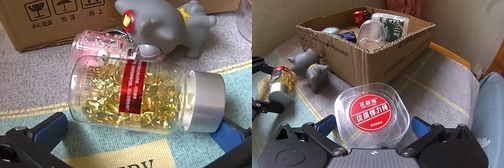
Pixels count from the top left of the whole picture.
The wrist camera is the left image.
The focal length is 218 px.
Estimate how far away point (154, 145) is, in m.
0.141
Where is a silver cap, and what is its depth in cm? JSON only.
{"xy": [208, 101], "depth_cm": 11.9}
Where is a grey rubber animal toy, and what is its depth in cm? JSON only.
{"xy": [159, 30], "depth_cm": 14.5}
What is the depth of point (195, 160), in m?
0.133
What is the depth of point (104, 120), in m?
0.126
